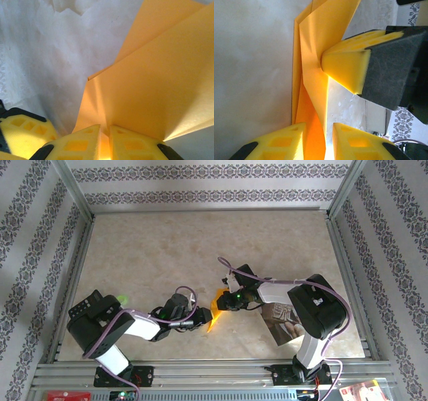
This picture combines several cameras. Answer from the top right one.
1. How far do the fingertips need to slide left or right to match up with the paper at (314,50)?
0.5 cm left.
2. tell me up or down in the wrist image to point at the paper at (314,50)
Up.
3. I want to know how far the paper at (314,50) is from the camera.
Approx. 10.5 cm.
